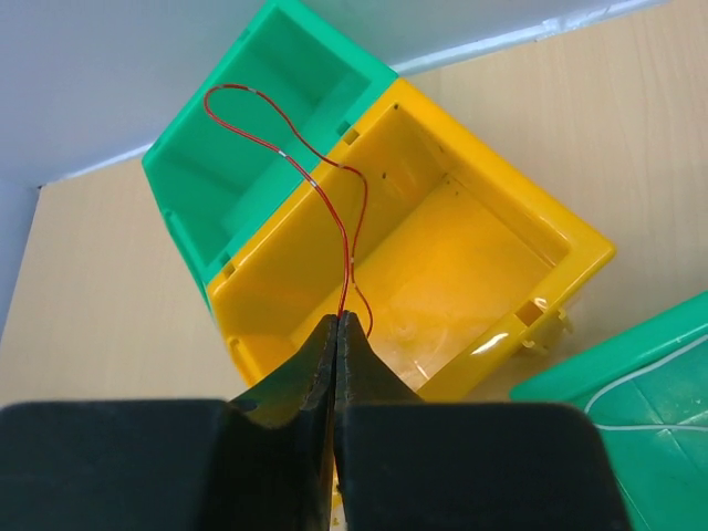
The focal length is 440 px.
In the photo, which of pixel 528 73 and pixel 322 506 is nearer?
pixel 322 506

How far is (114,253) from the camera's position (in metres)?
0.412

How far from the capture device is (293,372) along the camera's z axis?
9.4cm

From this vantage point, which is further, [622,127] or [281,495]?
[622,127]

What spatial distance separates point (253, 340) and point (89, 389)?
22.4 centimetres

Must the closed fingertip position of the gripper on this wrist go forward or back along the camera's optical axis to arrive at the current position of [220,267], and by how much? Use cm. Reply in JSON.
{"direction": "forward", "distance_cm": 7.2}

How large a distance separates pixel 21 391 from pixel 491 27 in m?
0.524

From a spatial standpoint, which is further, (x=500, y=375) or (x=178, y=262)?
(x=178, y=262)

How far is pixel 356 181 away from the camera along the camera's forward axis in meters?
0.215

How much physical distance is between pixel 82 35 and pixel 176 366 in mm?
246

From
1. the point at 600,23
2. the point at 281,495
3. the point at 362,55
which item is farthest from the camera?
the point at 600,23

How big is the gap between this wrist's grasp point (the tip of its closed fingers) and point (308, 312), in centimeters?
12.7

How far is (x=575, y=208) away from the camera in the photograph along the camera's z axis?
0.222 meters

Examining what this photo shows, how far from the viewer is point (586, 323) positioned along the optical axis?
8.09 inches

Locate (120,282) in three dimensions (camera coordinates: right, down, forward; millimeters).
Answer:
(-216, 13, 396)

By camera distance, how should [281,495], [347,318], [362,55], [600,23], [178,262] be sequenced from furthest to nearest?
[178,262] > [600,23] > [362,55] > [347,318] > [281,495]

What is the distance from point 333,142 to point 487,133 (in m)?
0.105

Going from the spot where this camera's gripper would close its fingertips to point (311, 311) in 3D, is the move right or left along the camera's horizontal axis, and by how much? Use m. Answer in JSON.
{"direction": "left", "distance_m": 0.023}

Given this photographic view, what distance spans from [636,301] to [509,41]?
0.174m

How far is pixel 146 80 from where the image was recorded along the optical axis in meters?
0.344

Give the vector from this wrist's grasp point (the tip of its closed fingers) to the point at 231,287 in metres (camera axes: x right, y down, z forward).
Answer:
(-0.057, -0.010, 0.068)

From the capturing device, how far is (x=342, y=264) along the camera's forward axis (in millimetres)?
259

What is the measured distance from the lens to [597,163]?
222 mm

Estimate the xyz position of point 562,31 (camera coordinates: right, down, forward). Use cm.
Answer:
(12.1, -13.9, 25.3)

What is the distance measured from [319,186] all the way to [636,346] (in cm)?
14.0

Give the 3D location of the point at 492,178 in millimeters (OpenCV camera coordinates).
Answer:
(51, -34, 164)

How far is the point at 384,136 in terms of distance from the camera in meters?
0.203
